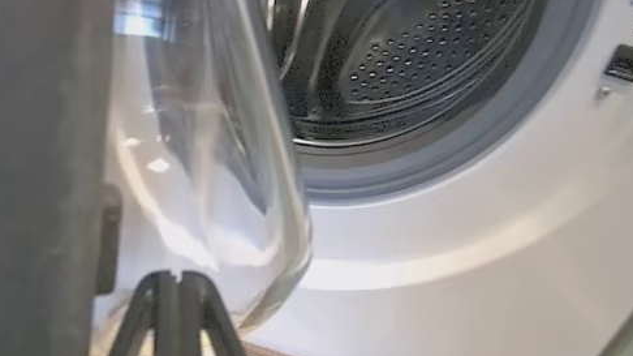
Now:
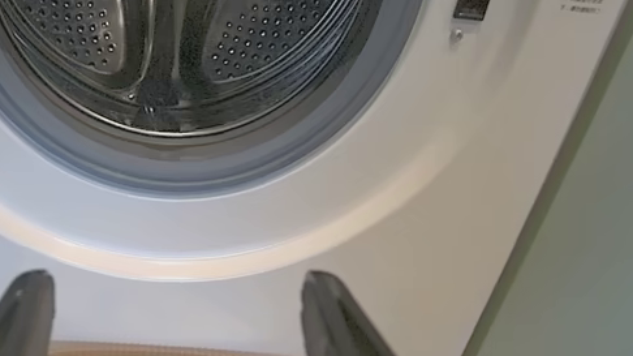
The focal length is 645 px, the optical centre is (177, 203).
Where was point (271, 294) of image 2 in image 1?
[355, 314]
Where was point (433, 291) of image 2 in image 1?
[524, 350]
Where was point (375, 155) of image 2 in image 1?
[492, 198]
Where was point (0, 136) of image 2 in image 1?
[133, 107]
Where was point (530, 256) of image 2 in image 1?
out of view
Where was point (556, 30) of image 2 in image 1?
out of view
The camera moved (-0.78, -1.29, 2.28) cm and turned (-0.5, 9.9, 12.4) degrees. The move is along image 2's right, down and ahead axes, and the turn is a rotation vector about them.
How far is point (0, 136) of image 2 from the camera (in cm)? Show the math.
In image 1: (133, 107)
Lens distortion: small
Without the rotation = (133, 107) rotated by (0.5, -9.9, -12.4) degrees = (-2, 123)
Parallax in y = 123 - 136 = -13 px
Pixels from centre = 123 - 203 = -80 px
Depth = (focal length * move down - pixels from centre * move ahead) / parallax = (645 * (-1.29) - (-80) * 2.28) / (-13) = (-832.05 - (-182.4)) / (-13) = -649.65 / (-13) = 50.0 cm
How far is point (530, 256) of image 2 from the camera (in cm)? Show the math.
In image 1: out of view, so can't triangulate
Depth: about 54.3 cm
